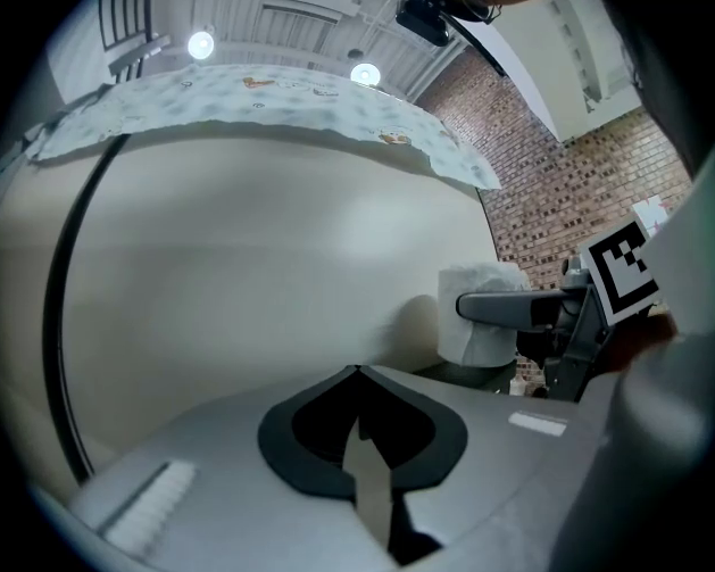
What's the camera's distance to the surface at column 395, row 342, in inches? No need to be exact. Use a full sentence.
The surface at column 395, row 342 appears at a camera distance of 8 inches.

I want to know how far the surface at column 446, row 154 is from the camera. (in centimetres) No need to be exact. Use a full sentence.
Looking through the camera, the surface at column 446, row 154 is about 37 centimetres away.

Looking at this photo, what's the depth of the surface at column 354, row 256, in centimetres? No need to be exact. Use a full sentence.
Along the camera's viewing axis, the surface at column 354, row 256 is 22 centimetres out.

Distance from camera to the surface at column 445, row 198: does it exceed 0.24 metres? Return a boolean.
True

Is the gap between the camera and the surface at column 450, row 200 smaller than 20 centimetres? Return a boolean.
False

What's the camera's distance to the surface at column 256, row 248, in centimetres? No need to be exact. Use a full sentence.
The surface at column 256, row 248 lies at roughly 18 centimetres from the camera.

